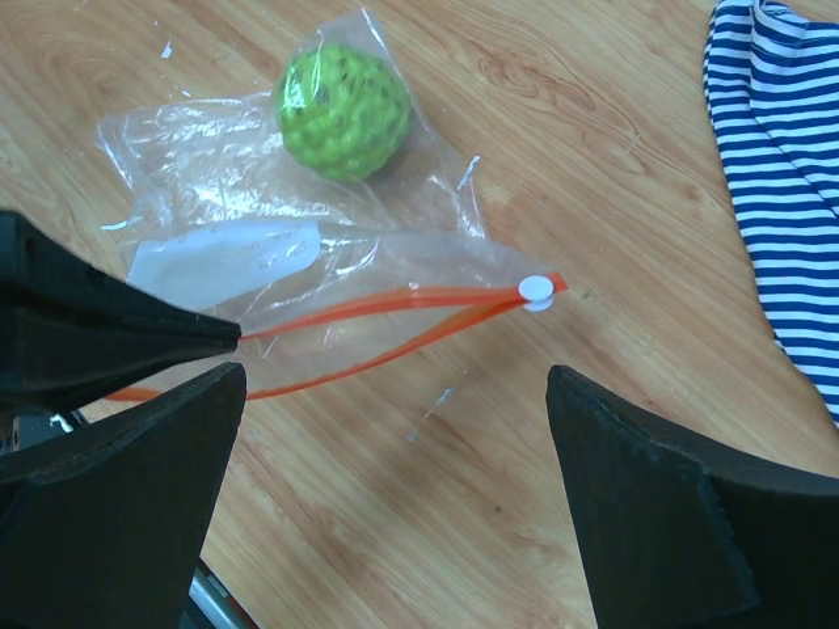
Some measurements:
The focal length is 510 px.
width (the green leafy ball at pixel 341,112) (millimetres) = 74
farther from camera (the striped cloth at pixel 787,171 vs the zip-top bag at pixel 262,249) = striped cloth
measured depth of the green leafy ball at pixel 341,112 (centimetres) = 27.1
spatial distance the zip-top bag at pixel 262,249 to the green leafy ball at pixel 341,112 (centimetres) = 8.9
